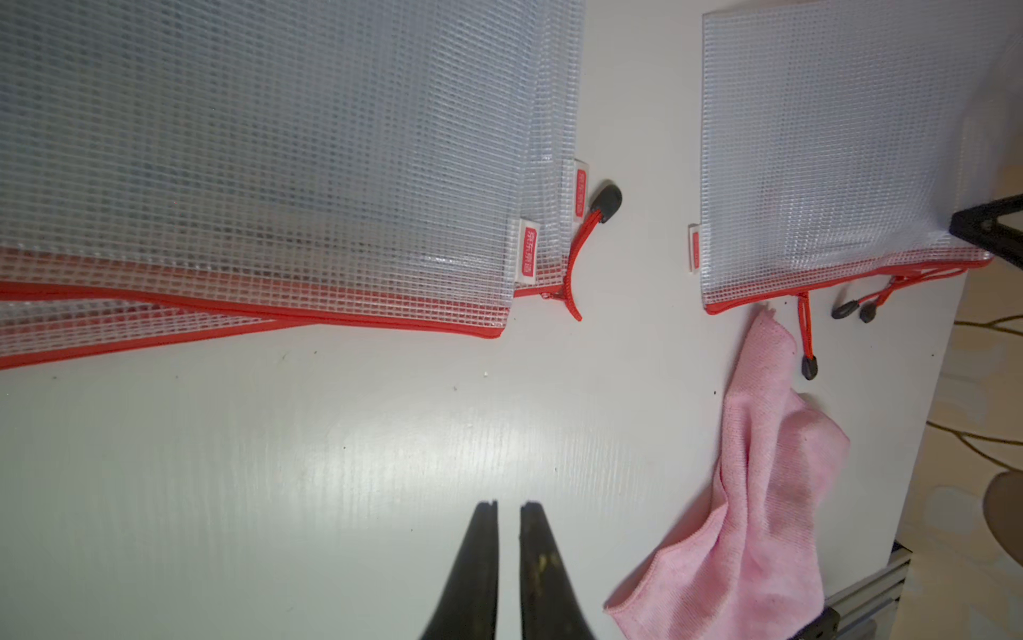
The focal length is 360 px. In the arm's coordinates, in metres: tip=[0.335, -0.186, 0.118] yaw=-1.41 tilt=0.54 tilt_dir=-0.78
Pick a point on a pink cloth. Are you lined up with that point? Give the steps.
Pink cloth: pixel (776, 500)
Going straight down, the gripper lands at: (423, 392)
Offset right in the image ≈ 0.273 m
Offset up in the image ≈ -0.116 m
Image right, in the arm's axes = (cos(yaw), sin(yaw)) = (cos(-1.41), sin(-1.41)) = (0.160, -0.987)
Image up, in the arm's axes = (-sin(yaw), cos(yaw)) = (0.987, 0.160)
Move = offset right × image right + offset up × image up = 0.273 × (0.160, -0.987) + (-0.116) × (0.987, 0.160) = (-0.071, -0.288) m
New position = tip + move = (0.335, -0.186) + (-0.071, -0.288) = (0.264, -0.474) m
Length of the move = √((-0.071)² + (-0.288)²) = 0.297 m
Lined up (within 0.02 m)? 0.297 ≥ 0.02, so no
